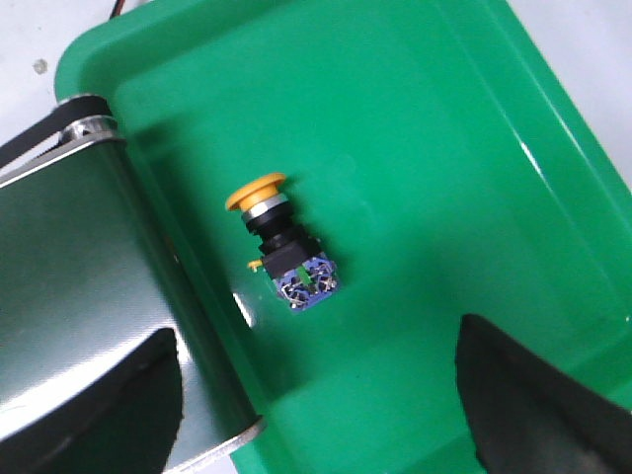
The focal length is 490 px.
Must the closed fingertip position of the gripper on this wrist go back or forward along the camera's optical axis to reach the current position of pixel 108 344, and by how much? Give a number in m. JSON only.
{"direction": "forward", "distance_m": 0.100}

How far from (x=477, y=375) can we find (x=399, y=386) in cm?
19.4

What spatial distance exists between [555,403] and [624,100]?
0.31 m

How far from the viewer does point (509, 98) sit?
0.993ft

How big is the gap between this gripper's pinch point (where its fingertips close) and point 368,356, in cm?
17.8

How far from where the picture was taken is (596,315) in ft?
0.96

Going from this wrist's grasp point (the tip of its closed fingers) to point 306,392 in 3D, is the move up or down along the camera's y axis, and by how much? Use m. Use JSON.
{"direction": "down", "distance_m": 0.064}

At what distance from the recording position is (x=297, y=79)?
31.2 centimetres

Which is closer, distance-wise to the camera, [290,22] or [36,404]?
[36,404]

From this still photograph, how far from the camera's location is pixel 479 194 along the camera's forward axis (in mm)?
303

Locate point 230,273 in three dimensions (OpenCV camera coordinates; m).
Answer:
(-0.049, 0.028, 0.289)

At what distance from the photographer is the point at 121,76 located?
0.30 metres

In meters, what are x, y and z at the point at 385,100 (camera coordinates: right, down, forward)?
(0.046, -0.080, 0.311)

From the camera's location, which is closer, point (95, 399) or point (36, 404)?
point (95, 399)

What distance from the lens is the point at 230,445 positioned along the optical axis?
21.1cm

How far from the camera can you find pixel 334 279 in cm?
26.9

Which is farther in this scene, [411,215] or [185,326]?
[411,215]

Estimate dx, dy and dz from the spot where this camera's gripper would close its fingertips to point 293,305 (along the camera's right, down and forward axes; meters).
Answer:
(-0.013, 0.012, 0.147)

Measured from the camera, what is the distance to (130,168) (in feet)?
0.78

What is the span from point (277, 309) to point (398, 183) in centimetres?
10.7

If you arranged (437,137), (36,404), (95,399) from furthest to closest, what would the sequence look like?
(437,137) > (36,404) > (95,399)

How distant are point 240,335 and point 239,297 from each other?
0.02m

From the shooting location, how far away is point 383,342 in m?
0.29

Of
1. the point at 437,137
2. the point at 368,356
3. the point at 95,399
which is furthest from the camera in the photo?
the point at 437,137

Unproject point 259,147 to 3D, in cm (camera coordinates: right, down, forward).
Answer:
(-3.3, -4.9, 30.3)

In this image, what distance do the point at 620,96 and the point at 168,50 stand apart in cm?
28.9

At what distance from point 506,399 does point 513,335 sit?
8.70 inches
